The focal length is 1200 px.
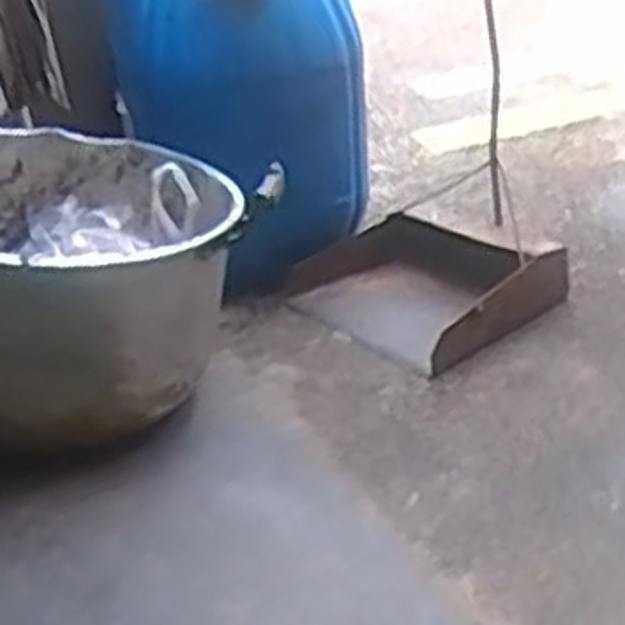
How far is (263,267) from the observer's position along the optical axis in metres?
1.98

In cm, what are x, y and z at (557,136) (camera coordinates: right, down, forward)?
(52.2, -37.5, 259.0)

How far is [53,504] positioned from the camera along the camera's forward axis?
133.4 centimetres

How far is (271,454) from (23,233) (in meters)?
0.52

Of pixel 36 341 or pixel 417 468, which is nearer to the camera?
pixel 36 341

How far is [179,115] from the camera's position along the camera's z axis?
75.78 inches

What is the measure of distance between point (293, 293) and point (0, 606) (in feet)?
2.85

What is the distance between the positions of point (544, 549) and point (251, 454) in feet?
1.23

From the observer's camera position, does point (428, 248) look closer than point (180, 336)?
No

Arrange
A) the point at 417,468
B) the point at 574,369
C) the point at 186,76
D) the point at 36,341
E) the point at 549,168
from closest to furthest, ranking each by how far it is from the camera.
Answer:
1. the point at 36,341
2. the point at 417,468
3. the point at 574,369
4. the point at 186,76
5. the point at 549,168

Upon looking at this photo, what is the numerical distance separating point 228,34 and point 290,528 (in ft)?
2.77

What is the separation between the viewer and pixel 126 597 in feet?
3.87

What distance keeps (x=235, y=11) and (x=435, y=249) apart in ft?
1.58

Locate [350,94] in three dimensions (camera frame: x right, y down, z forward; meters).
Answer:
(0.058, -0.335, 1.863)

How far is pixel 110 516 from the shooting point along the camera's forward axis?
4.318ft

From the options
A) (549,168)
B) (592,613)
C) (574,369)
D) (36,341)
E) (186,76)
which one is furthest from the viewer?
(549,168)

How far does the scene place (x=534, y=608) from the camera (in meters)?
1.21

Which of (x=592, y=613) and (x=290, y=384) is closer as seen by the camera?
(x=592, y=613)

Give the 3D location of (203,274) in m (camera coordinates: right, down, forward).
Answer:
(-0.128, -0.045, 1.413)

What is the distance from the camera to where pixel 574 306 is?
1830 millimetres

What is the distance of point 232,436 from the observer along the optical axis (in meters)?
1.50

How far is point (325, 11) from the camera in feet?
5.88

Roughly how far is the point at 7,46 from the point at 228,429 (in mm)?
828
